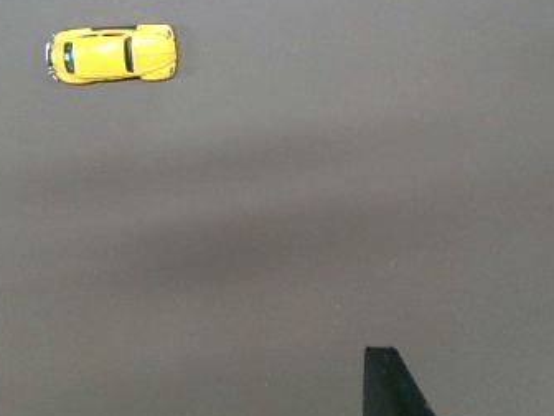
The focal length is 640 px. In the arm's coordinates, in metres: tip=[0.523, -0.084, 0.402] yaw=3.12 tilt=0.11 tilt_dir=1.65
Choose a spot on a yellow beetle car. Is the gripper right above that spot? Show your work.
Yellow beetle car: pixel (89, 55)
Spot straight below the gripper: (200, 93)
Error right in the picture ≈ -0.091 m
Error up in the picture ≈ 0.039 m
Picture right, in the arm's axes = (cos(yaw), sin(yaw)) = (cos(3.12), sin(3.12)) = (-1.000, 0.022)
Picture up, in the arm's axes = (-sin(yaw), cos(yaw)) = (-0.022, -1.000)
Move = error right × picture right + error up × picture up = -0.091 × (-1.000, 0.022) + 0.039 × (-0.022, -1.000) = (0.090, -0.041) m
Goal = tip + move = (0.523, -0.084) + (0.090, -0.041) = (0.613, -0.125) m
Length of the move = √(0.090² + (-0.041)²) = 0.099 m
Lined up (within 0.02 m)? 0.099 ≥ 0.02, so no
